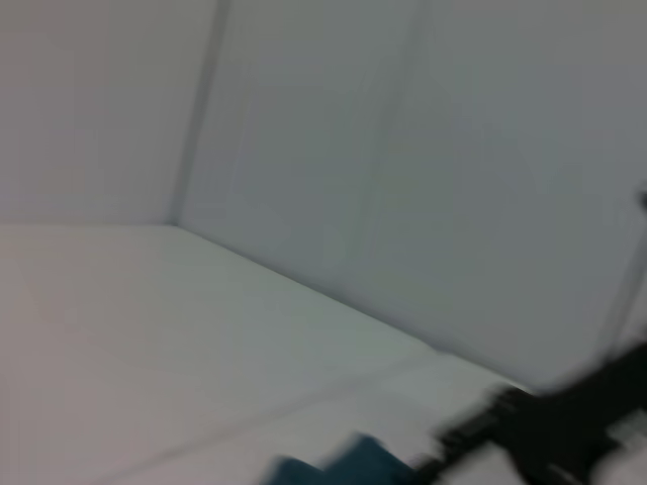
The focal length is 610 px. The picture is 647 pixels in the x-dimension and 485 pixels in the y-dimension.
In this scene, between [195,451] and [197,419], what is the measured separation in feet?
0.153

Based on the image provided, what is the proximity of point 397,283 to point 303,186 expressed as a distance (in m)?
0.234

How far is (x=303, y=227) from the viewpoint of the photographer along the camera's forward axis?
3.355 feet

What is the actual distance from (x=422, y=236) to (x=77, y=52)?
22.95 inches

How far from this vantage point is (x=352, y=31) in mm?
968

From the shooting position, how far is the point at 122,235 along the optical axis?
3.380 feet

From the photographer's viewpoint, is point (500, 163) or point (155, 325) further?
point (500, 163)

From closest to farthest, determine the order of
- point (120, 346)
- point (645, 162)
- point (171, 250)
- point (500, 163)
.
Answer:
point (120, 346) → point (645, 162) → point (500, 163) → point (171, 250)

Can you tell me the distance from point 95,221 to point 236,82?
0.346 metres

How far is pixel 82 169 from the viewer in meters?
1.001

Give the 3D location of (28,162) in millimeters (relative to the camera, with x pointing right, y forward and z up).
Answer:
(-429, 928, 126)

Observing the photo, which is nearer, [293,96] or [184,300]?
[184,300]

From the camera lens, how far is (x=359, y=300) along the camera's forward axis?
96.1 cm

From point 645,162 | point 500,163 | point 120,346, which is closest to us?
point 120,346

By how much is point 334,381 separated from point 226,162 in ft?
1.869

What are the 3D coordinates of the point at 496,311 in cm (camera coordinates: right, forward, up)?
(24.2, 83.3, -8.8)

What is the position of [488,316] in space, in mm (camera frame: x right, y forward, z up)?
(233, 839, -95)

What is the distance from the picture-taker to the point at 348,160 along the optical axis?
970mm

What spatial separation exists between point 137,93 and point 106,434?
0.703 meters

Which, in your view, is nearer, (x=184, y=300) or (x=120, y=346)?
(x=120, y=346)

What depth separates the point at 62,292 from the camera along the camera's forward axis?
2.392 ft

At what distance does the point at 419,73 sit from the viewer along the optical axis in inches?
35.43

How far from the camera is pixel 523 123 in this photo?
31.90 inches
